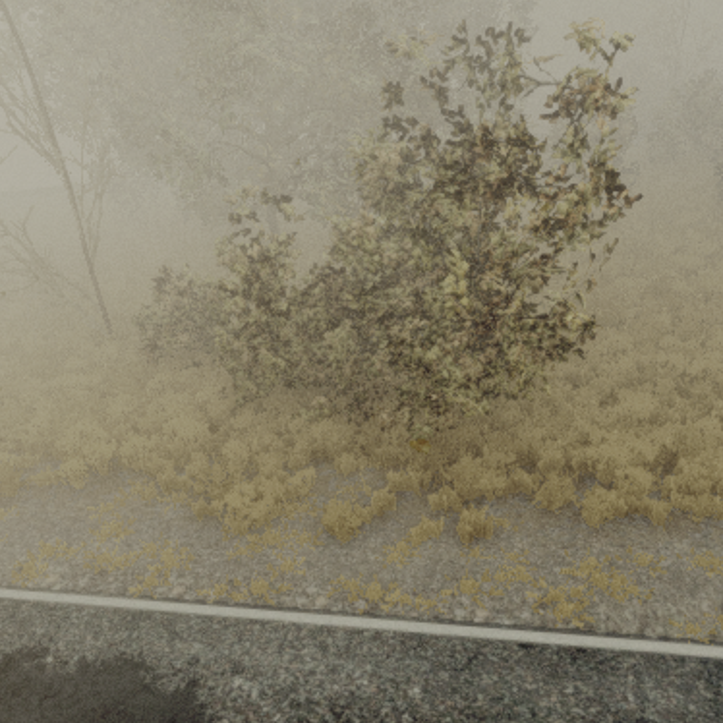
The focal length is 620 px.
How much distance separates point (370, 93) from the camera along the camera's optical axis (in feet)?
64.6

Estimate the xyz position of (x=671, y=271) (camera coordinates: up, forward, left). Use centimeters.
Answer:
(208, 1658, -770)

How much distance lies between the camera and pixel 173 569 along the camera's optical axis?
27.2 ft

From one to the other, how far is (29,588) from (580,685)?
7.16 meters

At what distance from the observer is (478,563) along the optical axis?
7958mm

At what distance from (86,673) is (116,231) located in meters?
25.1

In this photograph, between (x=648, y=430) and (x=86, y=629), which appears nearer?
(x=86, y=629)

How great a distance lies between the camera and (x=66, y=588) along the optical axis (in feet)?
26.2

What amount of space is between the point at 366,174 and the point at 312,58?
41.1 ft

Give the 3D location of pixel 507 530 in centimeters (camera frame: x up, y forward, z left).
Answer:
(-241, 855, -203)

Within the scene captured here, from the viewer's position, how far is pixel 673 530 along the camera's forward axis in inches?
327

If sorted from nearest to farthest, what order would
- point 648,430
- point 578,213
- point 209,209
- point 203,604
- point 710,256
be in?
point 578,213
point 203,604
point 648,430
point 710,256
point 209,209

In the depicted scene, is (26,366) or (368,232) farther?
(26,366)

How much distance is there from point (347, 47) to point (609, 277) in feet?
33.0

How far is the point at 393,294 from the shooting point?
33.6 feet

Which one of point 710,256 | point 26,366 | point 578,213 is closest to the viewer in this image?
point 578,213

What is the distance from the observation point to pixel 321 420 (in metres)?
11.0

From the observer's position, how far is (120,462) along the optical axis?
10953 millimetres

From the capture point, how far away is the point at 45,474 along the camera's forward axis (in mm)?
10490

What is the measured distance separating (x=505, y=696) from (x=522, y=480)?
382 cm

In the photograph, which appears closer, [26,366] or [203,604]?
[203,604]

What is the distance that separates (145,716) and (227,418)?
6.83 meters

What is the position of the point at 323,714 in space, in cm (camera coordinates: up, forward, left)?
(-360, 580, 39)
